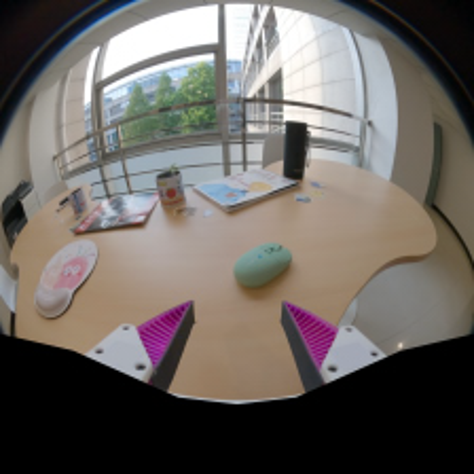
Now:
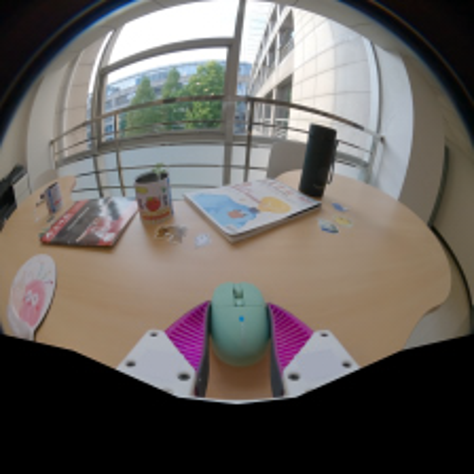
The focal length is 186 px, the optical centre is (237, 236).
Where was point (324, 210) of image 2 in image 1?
[303, 187]
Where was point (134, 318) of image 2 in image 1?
[165, 259]
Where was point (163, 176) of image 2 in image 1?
[177, 173]
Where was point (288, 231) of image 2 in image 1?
[270, 203]
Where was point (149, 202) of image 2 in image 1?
[168, 191]
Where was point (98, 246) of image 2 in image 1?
[132, 225]
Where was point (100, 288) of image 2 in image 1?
[138, 248]
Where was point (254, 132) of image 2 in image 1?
[248, 129]
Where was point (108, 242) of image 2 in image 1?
[140, 221]
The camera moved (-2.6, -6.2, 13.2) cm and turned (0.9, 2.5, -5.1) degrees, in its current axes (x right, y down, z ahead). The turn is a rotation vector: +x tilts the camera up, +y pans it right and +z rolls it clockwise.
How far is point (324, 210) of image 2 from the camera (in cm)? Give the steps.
In image 1: (303, 187)
Lens distortion: too large to triangulate
Depth by eye ≈ 43.8 cm
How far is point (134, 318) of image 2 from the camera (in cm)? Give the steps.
In image 1: (165, 259)
Lens distortion: too large to triangulate
Depth by eye ≈ 17.7 cm
